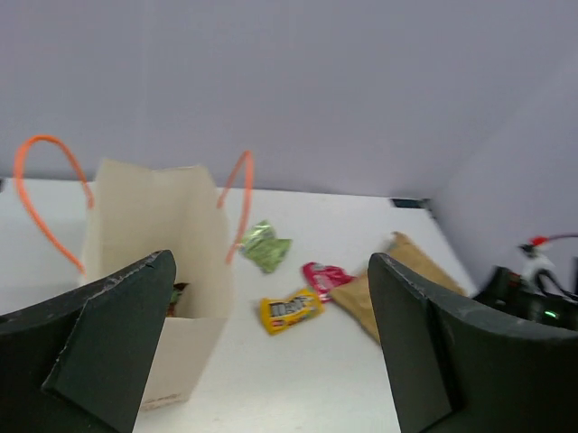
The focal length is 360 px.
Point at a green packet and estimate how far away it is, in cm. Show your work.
Pixel: (267, 250)
Opposite edges: (247, 231), (283, 260)
Size in pixels = sqrt((283 - 247)**2 + (260 - 231)**2) = 46 px
Actual size ~ 9.6 cm
Depth = focal length * actual size / size in pixels = 360 * 9.6 / 46 = 75.1 cm
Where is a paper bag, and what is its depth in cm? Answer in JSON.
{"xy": [145, 211], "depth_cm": 44.2}
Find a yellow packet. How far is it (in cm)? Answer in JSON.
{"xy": [280, 313], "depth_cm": 60.8}
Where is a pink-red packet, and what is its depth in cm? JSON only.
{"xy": [321, 277], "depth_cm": 70.0}
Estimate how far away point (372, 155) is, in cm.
83.7
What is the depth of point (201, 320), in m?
0.299
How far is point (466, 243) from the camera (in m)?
0.948
